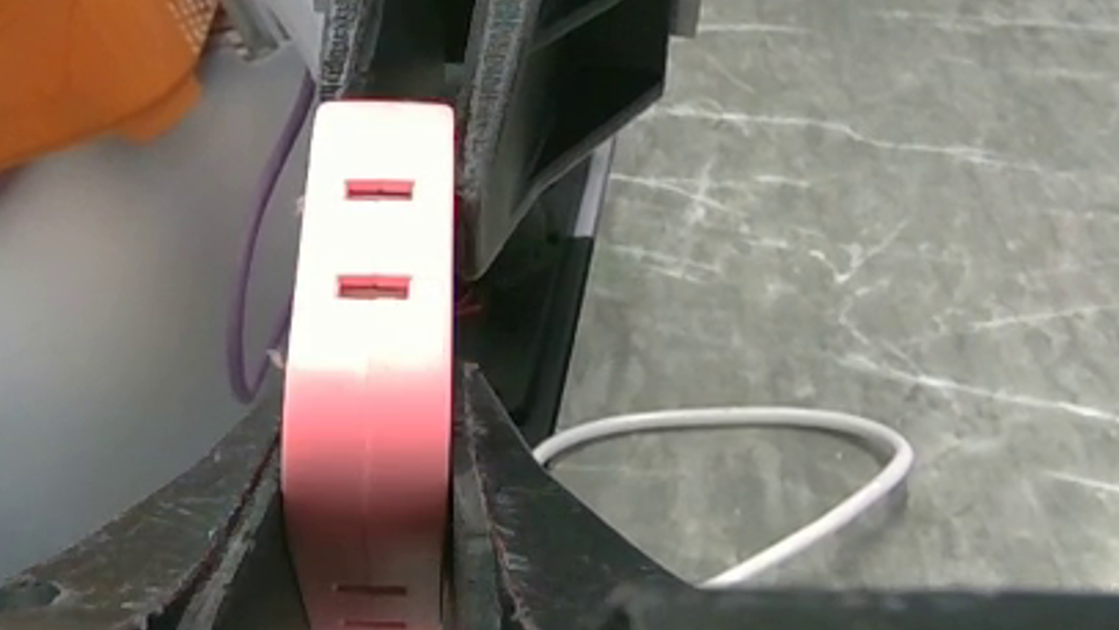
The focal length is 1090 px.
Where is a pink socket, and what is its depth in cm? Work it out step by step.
Pixel: (372, 331)
Edges: (288, 375), (450, 380)
Size in the image = √((450 − 288)² + (380 − 375)²) = 162 px
True size ≈ 1.6 cm
Depth = focal length × true size / size in the image = 1090 × 1.6 / 162 = 10.8 cm
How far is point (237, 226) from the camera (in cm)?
67.4
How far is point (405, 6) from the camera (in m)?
0.17
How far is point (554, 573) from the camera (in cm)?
7.9
